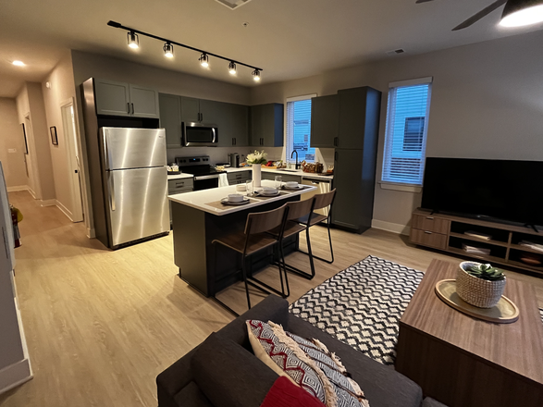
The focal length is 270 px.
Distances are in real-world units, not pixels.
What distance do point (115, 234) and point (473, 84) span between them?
5.13m

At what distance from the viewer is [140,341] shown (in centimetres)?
203

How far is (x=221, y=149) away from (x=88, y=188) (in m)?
2.67

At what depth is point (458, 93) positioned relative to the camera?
12.4ft

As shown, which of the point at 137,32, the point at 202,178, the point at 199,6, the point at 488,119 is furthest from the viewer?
the point at 202,178

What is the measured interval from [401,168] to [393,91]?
3.98 ft

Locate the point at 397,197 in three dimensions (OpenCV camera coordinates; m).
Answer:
(2.01, -0.10, 4.49)

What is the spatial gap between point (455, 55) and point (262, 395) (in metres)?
4.59

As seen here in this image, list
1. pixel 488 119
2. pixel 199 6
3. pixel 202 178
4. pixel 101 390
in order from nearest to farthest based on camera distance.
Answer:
pixel 101 390
pixel 199 6
pixel 488 119
pixel 202 178

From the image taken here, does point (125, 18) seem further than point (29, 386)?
Yes

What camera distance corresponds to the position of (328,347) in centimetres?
138

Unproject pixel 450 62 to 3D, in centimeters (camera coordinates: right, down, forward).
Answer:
(239, -189, 377)

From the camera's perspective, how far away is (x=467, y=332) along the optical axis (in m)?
1.56

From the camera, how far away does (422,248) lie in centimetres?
396

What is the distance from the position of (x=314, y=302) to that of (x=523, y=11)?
2.39 m

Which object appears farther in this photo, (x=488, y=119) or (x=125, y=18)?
(x=488, y=119)

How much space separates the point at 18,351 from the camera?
160 centimetres

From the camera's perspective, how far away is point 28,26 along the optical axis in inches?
112

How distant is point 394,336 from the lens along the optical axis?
2.19m

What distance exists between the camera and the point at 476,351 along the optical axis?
56.6 inches

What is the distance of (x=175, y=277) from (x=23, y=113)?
667cm

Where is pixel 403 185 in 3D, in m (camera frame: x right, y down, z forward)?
(2.06, -0.28, 4.38)
